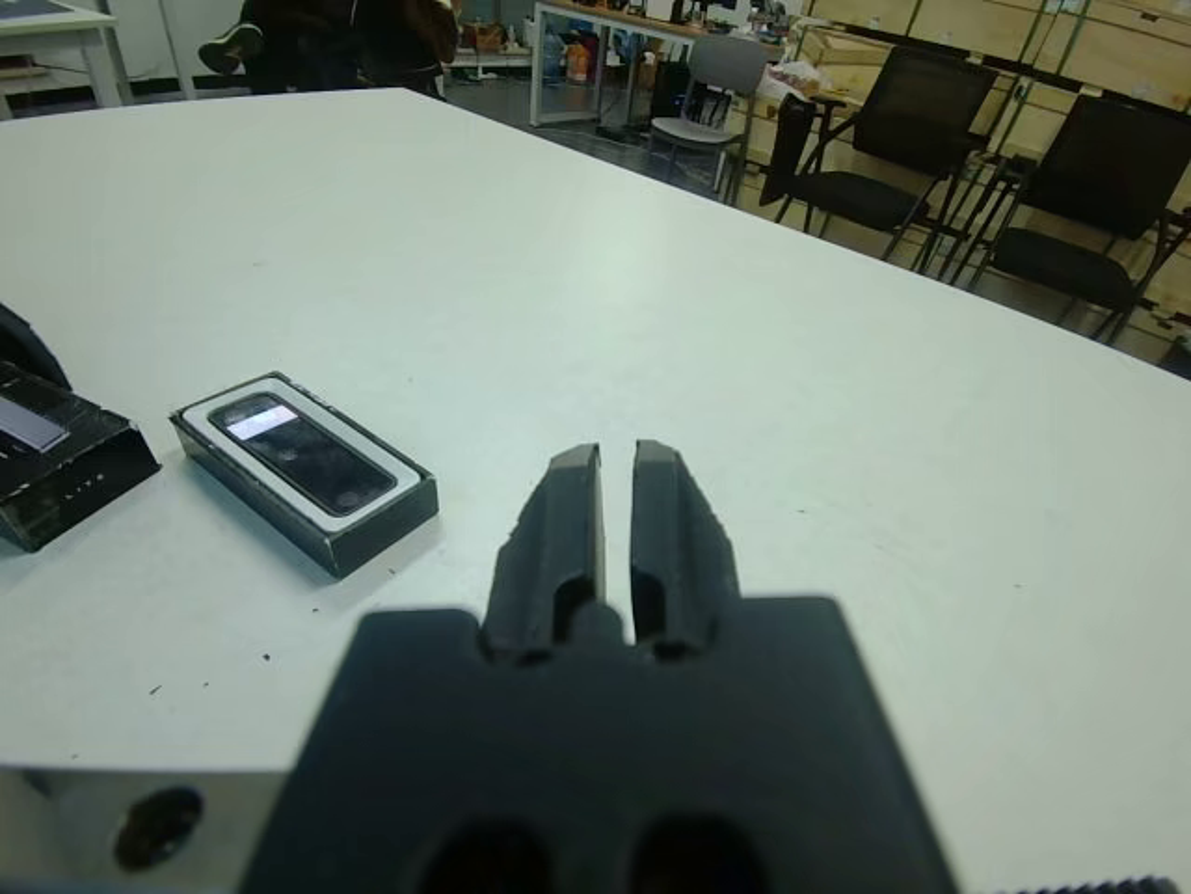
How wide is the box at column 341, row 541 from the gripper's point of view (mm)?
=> Somewhere near 52 mm.
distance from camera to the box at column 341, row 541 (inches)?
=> Around 7.8 in.
